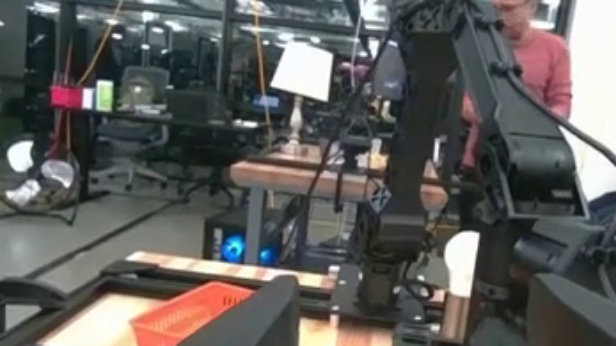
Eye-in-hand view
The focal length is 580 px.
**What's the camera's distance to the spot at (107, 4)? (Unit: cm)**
444.3 centimeters

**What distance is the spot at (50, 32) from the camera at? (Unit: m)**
4.490 meters

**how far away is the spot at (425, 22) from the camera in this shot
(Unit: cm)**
62.8 centimeters

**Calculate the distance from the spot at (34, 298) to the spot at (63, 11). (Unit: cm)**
426.0 centimeters

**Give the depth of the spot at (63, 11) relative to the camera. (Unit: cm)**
445.7 centimeters

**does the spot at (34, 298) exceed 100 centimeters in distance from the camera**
No

